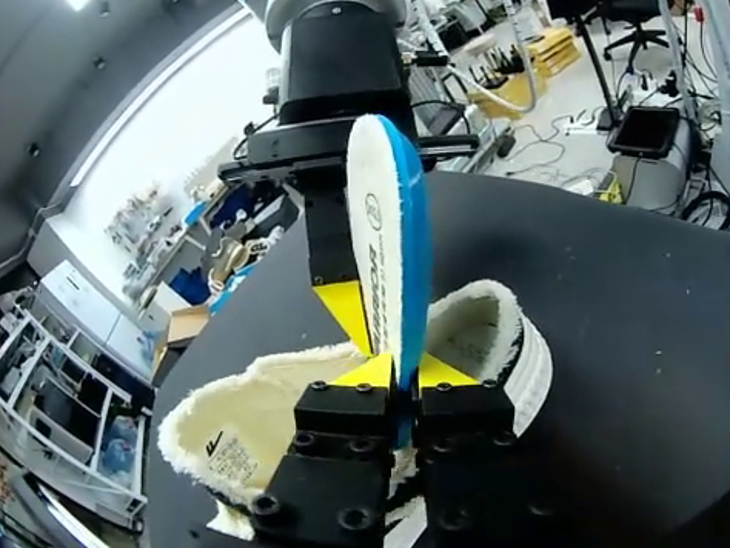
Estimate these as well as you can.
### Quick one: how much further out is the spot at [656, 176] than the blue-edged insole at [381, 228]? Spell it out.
Twenty inches

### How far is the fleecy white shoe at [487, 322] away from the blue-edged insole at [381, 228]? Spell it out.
Four inches

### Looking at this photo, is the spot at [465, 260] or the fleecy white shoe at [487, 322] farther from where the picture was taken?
The spot at [465, 260]

